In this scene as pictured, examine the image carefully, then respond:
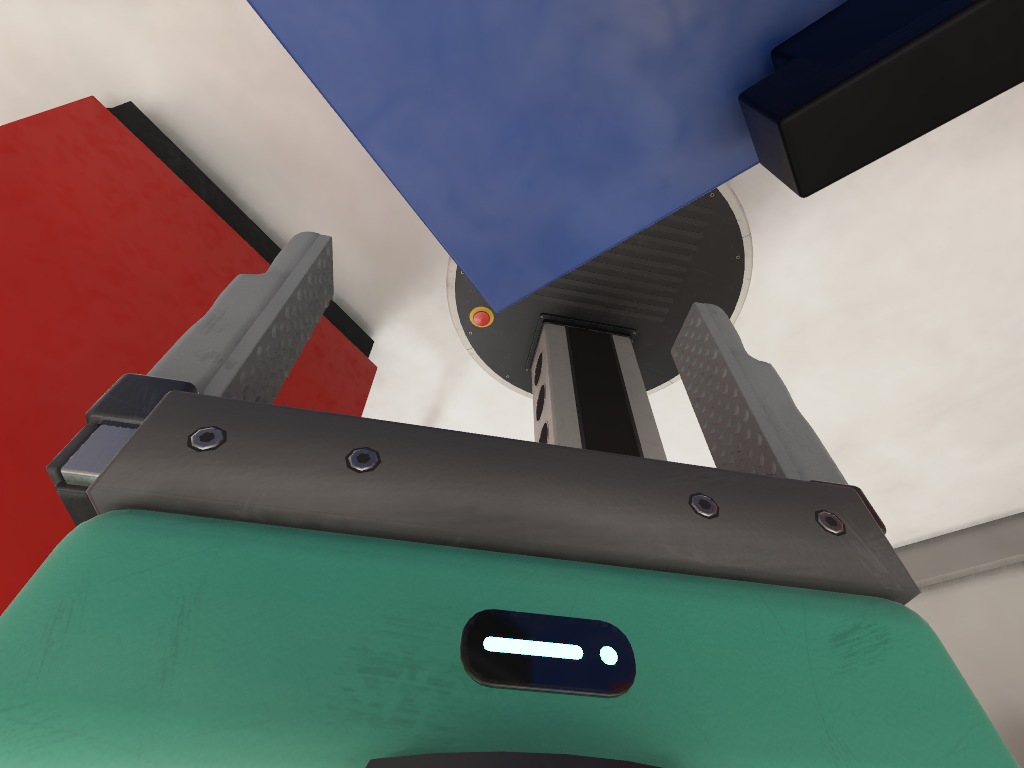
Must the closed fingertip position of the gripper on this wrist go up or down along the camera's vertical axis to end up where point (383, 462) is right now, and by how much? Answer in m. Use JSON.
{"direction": "down", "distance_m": 0.038}

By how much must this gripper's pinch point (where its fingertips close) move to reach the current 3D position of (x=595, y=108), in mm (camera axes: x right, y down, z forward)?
(33, -85, 48)

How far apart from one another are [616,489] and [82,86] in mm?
1384

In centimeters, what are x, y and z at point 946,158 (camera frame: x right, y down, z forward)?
(90.9, -47.2, 108.0)

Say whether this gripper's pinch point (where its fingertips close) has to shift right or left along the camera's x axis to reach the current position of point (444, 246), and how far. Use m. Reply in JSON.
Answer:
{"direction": "left", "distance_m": 0.033}

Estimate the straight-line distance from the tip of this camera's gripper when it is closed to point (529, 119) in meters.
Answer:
0.097

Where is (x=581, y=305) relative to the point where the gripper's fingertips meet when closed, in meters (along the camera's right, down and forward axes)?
(0.133, -0.124, 0.832)

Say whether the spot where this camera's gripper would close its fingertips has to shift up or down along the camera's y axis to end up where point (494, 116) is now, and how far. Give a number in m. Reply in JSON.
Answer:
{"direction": "up", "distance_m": 0.083}

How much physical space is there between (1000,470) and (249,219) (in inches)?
92.48

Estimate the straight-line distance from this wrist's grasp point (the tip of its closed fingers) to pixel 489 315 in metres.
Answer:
0.854

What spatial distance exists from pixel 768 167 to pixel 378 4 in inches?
6.16

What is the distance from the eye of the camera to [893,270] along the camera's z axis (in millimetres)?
1244

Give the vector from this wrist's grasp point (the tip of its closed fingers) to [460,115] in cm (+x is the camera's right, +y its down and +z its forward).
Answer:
(-2.2, -8.3, 5.0)

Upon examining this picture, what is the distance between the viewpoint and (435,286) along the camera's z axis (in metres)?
1.275

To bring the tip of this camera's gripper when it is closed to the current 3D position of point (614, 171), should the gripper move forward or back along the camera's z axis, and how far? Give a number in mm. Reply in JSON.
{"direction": "forward", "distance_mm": 64}

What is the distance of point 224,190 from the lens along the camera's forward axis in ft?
3.692

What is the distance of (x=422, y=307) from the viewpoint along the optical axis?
4.308 ft

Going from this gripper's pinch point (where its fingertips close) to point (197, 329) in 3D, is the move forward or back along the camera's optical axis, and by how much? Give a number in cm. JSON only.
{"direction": "back", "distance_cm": 5.7}

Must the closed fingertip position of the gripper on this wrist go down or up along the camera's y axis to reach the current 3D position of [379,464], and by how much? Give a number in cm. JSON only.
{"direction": "down", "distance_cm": 3.8}

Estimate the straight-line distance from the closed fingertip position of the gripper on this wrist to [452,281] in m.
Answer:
0.827
